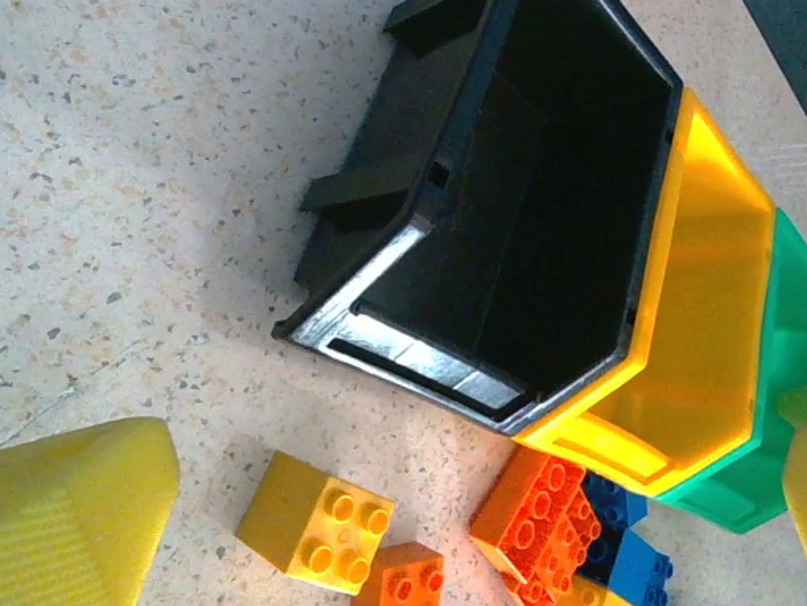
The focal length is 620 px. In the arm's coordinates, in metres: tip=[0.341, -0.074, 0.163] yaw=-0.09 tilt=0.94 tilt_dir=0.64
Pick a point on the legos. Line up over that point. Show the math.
Legos: at (314, 519)
Spot straight below the gripper: (147, 361)
Gap right in the image ~ 0.041 m
Gap up in the image ~ -0.050 m
Image right, in the arm's axes = (cos(yaw), sin(yaw)) = (cos(-0.09), sin(-0.09)) = (0.996, -0.090)
Image up, in the arm's axes = (-sin(yaw), cos(yaw)) = (0.090, 0.996)
Move = gap right * image right + gap up * image up = 0.041 * (0.996, -0.090) + (-0.050) * (0.090, 0.996) = (0.036, -0.053) m
New position = tip + move = (0.341, -0.074) + (0.036, -0.053) = (0.377, -0.127) m
Length of the move = sqrt(0.036**2 + (-0.053)**2) = 0.064 m
Lined up before moving (within 0.02 m)? 0.064 >= 0.02, so no
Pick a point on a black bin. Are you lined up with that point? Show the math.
Black bin: at (551, 211)
Spot straight below the gripper: (147, 361)
Gap right in the image ~ 0.177 m
Gap up in the image ~ 0.063 m
Image right, in the arm's axes = (cos(yaw), sin(yaw)) = (cos(-0.09), sin(-0.09)) = (0.996, -0.090)
Image up, in the arm's axes = (-sin(yaw), cos(yaw)) = (0.090, 0.996)
Move = gap right * image right + gap up * image up = 0.177 * (0.996, -0.090) + 0.063 * (0.090, 0.996) = (0.182, 0.047) m
New position = tip + move = (0.341, -0.074) + (0.182, 0.047) = (0.523, -0.027) m
Length of the move = sqrt(0.182**2 + 0.047**2) = 0.188 m
Lined up (within 0.02 m)? 0.188 >= 0.02, so no
